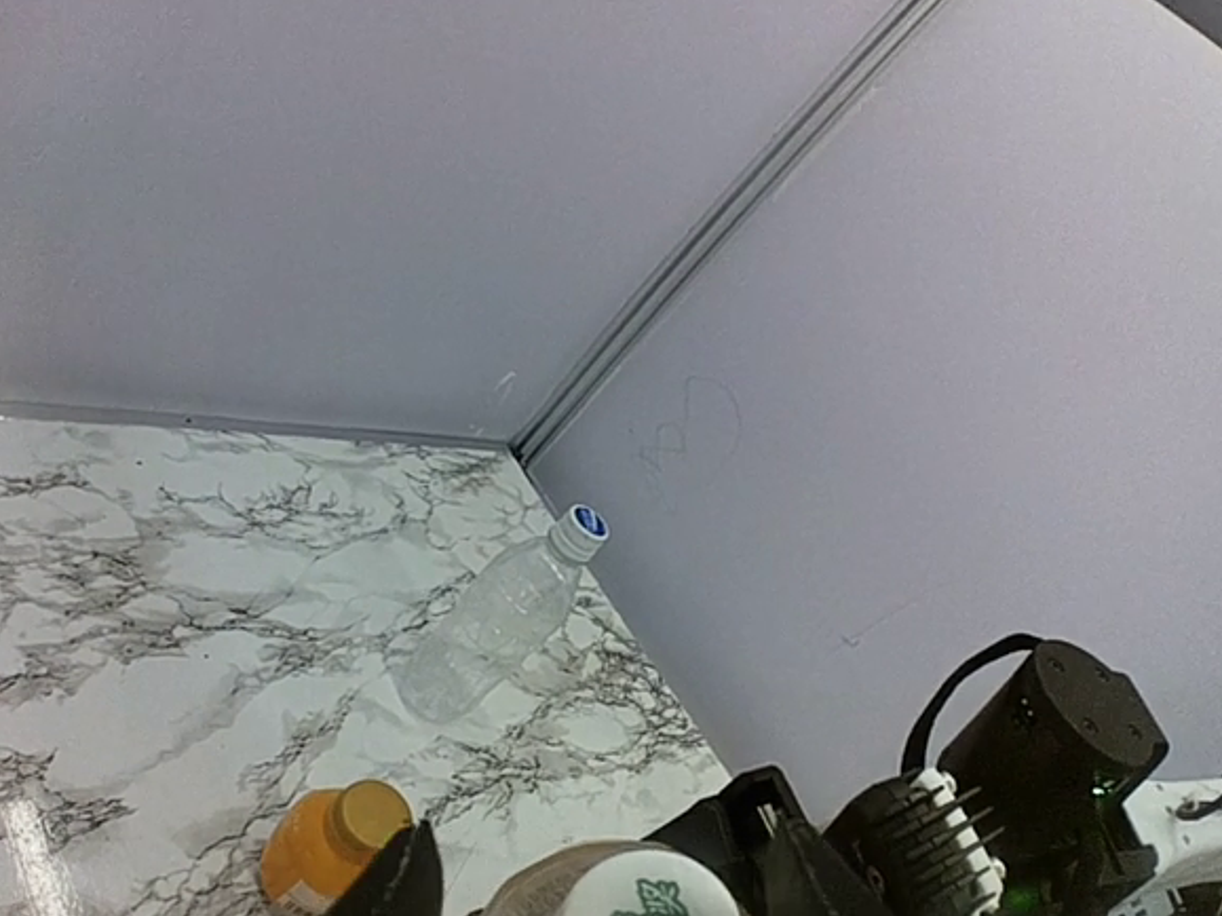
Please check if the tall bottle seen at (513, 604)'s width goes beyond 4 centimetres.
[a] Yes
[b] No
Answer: a
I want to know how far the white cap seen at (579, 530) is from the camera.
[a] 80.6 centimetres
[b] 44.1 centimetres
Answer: b
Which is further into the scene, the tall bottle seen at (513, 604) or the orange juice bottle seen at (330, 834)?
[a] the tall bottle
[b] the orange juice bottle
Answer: a
